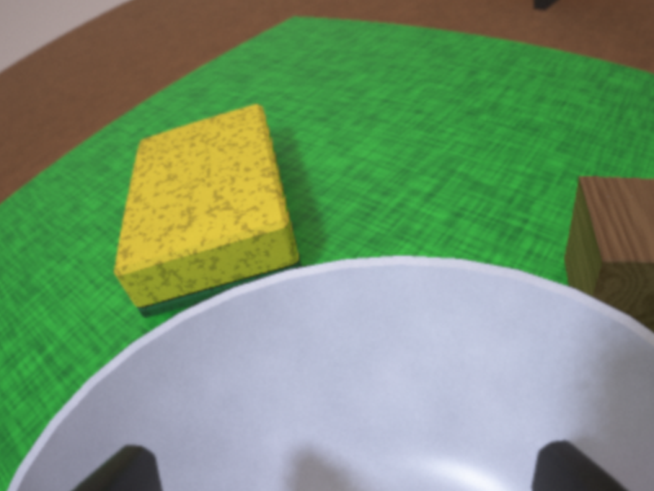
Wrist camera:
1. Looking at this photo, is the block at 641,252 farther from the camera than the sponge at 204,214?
Nope
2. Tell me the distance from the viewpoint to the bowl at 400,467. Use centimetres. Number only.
13.0
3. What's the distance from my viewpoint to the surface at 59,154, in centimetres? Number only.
184.1
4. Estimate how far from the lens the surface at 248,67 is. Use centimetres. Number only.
38.2
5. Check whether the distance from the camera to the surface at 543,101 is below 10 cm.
Nope
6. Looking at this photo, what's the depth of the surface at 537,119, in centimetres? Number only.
25.7
